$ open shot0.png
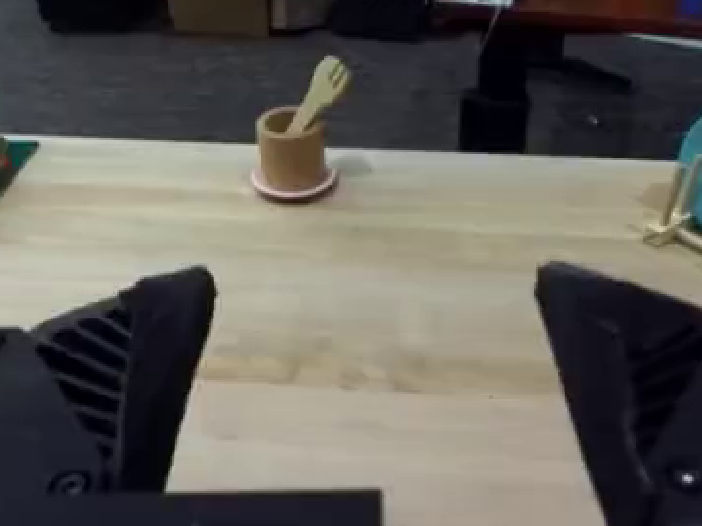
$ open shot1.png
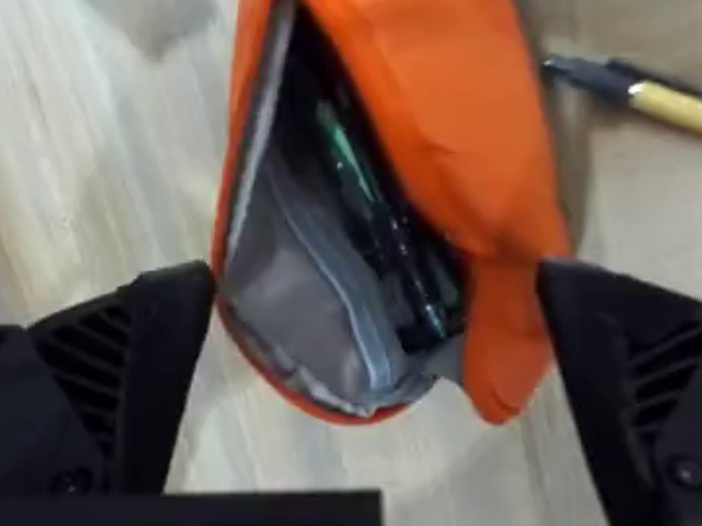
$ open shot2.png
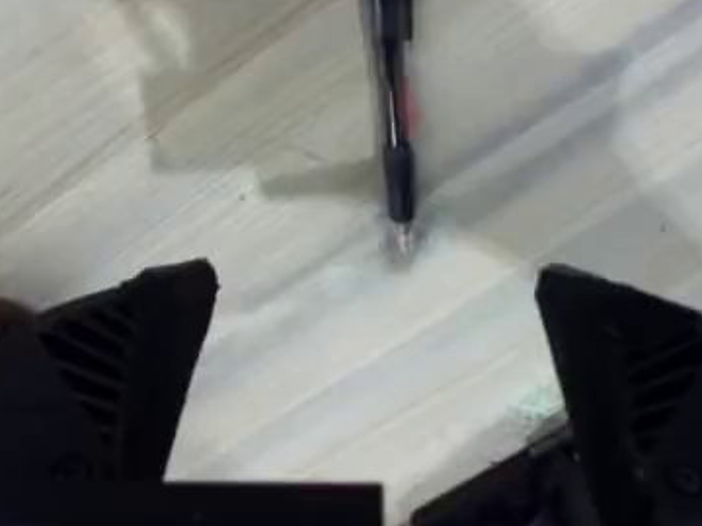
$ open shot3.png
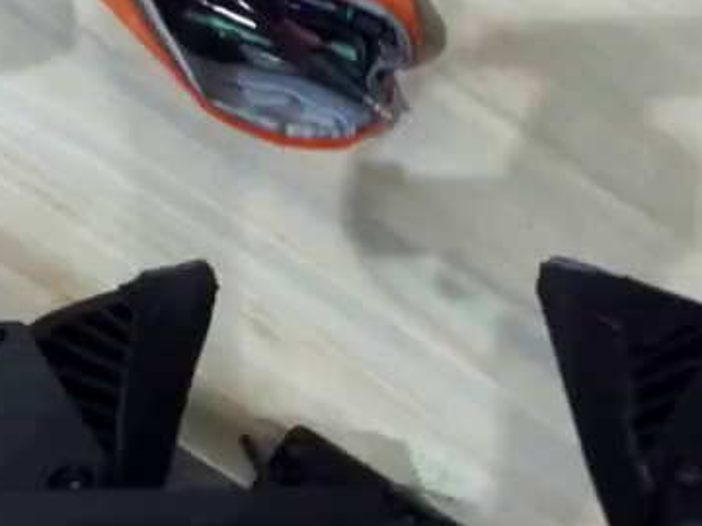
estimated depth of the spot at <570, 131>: 0.408 m.
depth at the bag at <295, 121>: 0.362 m.
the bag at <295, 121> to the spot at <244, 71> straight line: 0.049 m.
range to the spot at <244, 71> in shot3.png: 0.385 m.
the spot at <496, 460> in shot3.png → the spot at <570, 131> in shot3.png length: 0.224 m.
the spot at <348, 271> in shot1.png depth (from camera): 0.268 m.
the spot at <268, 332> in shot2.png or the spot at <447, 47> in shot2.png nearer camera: The spot at <447, 47> in shot2.png.
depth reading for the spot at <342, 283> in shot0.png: 0.557 m.
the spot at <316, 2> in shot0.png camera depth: 3.340 m.
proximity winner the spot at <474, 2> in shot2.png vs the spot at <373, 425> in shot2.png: The spot at <474, 2> in shot2.png.
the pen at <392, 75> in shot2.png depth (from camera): 0.266 m.
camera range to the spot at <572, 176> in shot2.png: 0.300 m.
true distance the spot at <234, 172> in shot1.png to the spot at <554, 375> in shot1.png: 0.170 m.
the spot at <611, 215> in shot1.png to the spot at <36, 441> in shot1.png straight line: 0.214 m.
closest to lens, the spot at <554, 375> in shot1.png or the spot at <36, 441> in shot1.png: The spot at <36, 441> in shot1.png.
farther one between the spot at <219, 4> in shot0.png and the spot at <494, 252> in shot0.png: The spot at <219, 4> in shot0.png.
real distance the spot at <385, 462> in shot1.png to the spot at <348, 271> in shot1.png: 0.128 m.
